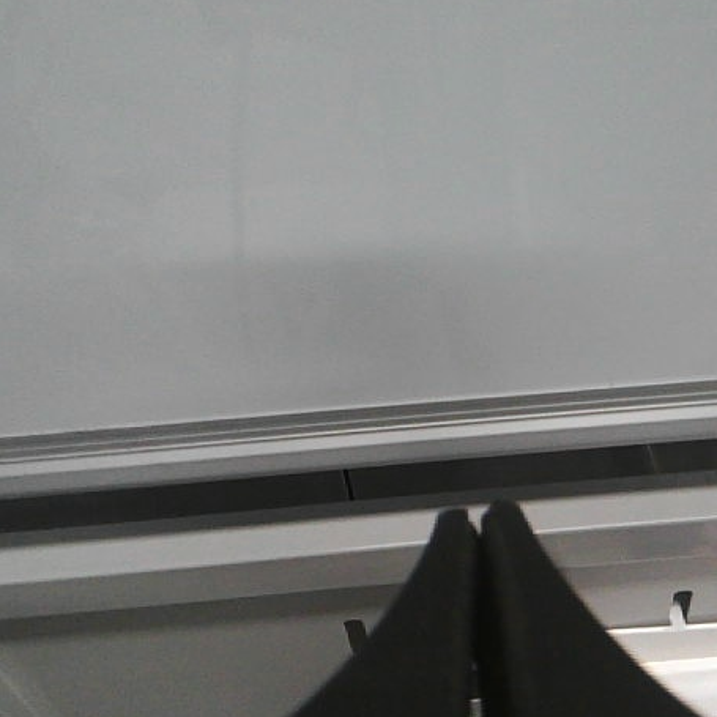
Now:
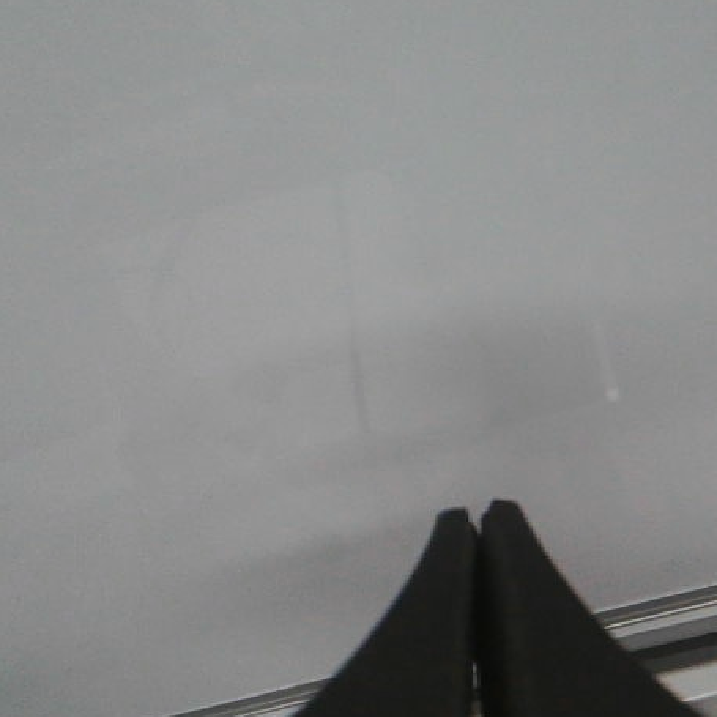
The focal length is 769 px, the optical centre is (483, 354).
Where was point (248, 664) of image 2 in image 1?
[31, 392]
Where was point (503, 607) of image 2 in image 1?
on the gripper
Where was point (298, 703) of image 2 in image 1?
[94, 458]
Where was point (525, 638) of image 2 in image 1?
on the gripper
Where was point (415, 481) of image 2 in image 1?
[284, 171]
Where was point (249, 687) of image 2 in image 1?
[31, 426]
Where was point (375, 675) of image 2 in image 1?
on the gripper
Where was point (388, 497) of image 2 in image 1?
[244, 187]
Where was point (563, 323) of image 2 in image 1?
out of view
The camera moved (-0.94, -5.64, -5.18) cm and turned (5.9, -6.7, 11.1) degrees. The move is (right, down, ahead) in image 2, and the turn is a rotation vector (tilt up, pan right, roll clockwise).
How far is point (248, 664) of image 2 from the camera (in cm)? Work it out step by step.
Same point in image 1: (31, 392)
Lens distortion: small
With the camera's turn undone = (31, 392) rotated by (-5.9, 6.7, -11.1) degrees = (161, 542)
Disparity in y = 542 - 664 = -122 px
Pixels from centre = 542 - 354 = 188 px
Depth = (focal length * move down - pixels from centre * move ahead) / disparity = (769 * (-5.64) - 188 * (-5.18)) / (-122) = (-4337.16 - (-973.84)) / (-122) = -3363.32 / (-122) = 27.6 cm
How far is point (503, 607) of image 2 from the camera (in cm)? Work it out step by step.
Same point in image 1: it moves with the camera, so can't triangulate
Estimated depth ≈ 8.5 cm
